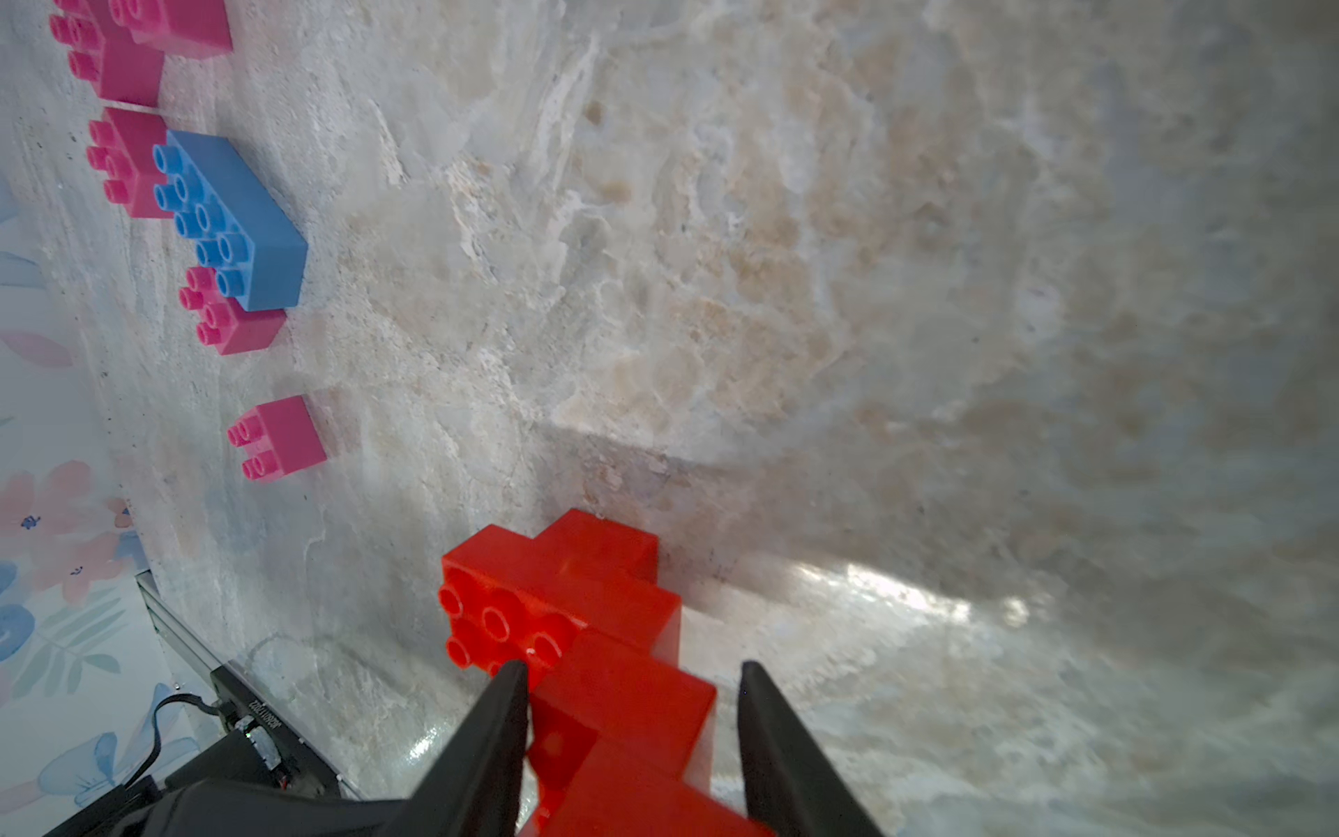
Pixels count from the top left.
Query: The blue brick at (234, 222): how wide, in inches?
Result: 1.3
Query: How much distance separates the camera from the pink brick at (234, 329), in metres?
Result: 0.199
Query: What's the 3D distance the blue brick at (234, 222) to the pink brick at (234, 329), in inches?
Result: 1.8
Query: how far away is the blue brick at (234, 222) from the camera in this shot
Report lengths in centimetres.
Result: 17.4
